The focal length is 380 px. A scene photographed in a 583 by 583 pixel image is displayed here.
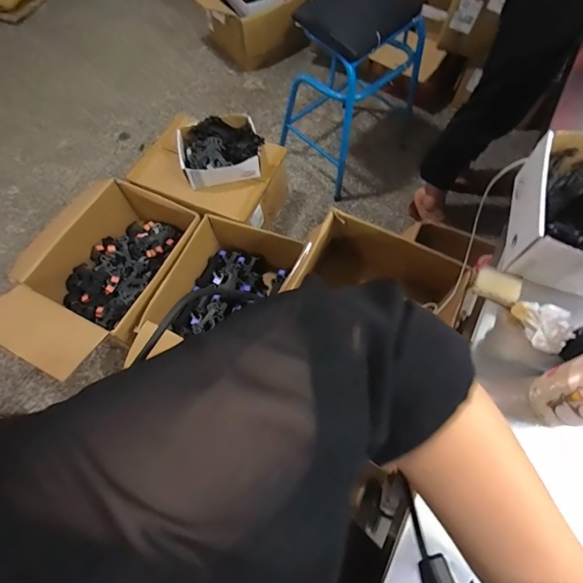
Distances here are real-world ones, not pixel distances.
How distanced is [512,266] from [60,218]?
1247 millimetres

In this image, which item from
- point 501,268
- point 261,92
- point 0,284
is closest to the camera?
point 501,268

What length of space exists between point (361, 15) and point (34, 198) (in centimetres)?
122.8

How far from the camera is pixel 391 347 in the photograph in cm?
19.1

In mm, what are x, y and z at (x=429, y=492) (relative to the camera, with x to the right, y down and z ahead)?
(72, 104, 195)

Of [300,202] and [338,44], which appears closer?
[338,44]

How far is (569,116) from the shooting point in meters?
0.763

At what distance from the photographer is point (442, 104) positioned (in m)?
1.527

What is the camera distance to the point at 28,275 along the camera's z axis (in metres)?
1.044

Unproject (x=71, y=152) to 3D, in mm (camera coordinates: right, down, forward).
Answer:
(-844, -533, 1444)

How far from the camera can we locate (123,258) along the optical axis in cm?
119.6

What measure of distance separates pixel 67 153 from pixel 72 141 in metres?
0.053

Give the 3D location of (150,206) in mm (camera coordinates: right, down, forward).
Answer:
(-459, -277, 1224)

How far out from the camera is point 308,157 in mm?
1454

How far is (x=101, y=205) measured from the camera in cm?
113.7

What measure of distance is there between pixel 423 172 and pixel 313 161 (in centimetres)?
45.5

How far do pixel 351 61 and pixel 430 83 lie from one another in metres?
0.643

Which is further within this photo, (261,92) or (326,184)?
(261,92)

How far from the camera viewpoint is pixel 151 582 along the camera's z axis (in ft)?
0.360

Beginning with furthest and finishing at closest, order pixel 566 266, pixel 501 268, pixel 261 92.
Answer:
pixel 261 92 → pixel 501 268 → pixel 566 266

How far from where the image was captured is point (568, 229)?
18.09 inches

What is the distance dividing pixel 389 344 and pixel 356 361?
2.1 cm

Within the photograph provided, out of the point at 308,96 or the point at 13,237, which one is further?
the point at 308,96
